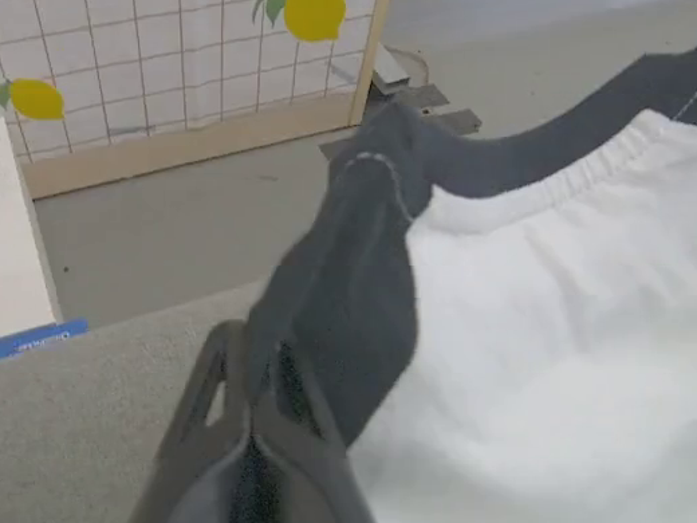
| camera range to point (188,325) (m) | 0.33 |
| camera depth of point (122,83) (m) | 0.73 |
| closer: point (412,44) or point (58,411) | point (58,411) |
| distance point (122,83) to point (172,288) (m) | 0.25 |
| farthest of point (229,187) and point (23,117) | point (229,187) |
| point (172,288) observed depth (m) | 0.77 |
